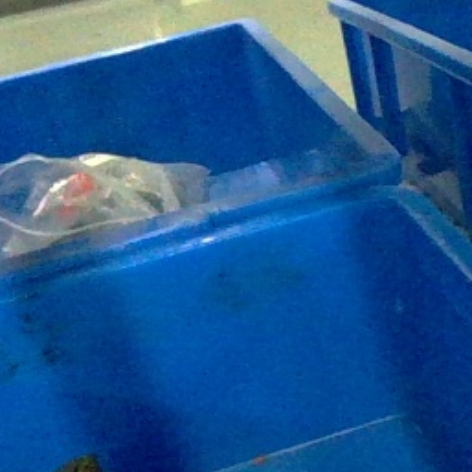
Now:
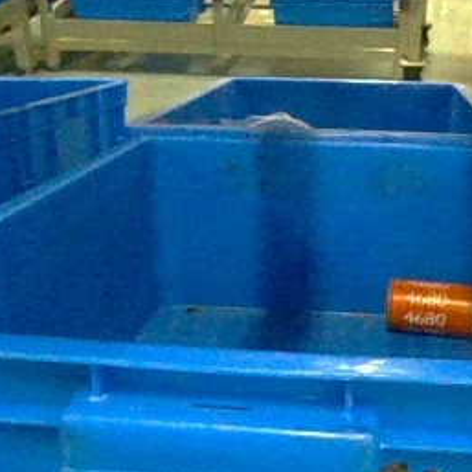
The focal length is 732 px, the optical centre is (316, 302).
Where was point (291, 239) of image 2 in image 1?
[121, 406]
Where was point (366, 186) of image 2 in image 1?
[207, 304]
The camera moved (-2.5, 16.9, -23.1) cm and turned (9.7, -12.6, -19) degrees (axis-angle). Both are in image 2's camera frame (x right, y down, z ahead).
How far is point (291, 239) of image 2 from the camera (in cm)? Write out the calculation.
Same point in image 1: (121, 406)
Lens distortion: small
Corrected for the turn = (121, 406) rotated by (-9.7, 12.6, 19) degrees = (237, 485)
Shift in y = 485 - 239 = 246 px
Pixels from centre = 485 - 302 = 183 px
Depth = (focal length * move down - pixels from centre * move ahead) / shift = (732 * 16.9 - 183 * (-23.1)) / 246 = (12370.8 - (-4227.3)) / 246 = 16598.1 / 246 = 67.5 cm
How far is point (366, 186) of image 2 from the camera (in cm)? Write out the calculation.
Same point in image 1: (207, 304)
Lens distortion: small
Corrected for the turn = (207, 304) rotated by (-9.7, 12.6, 19) degrees = (351, 417)
Shift in y = 417 - 186 = 231 px
Pixels from centre = 417 - 302 = 115 px
Depth = (focal length * move down - pixels from centre * move ahead) / shift = (732 * 16.9 - 115 * (-23.1)) / 231 = (12370.8 - (-2656.5)) / 231 = 15027.3 / 231 = 65.1 cm
